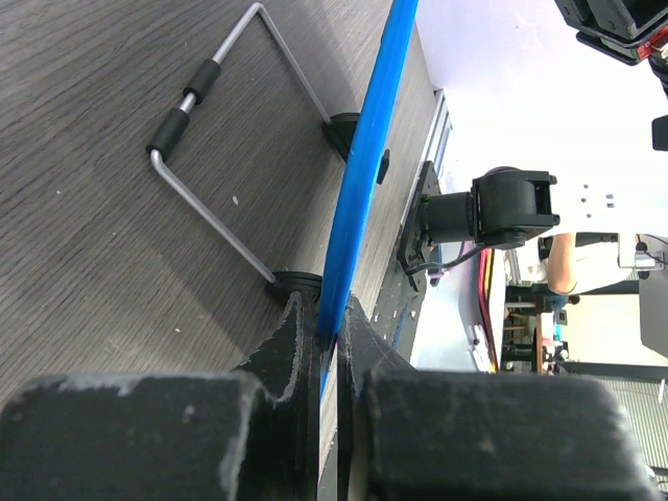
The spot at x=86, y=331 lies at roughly 6.4 inches from the camera.
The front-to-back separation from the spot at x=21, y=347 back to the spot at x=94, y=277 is 1.0 inches.
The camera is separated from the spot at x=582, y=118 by 27.7 inches.
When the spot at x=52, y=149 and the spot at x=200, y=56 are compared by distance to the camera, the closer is the spot at x=52, y=149.
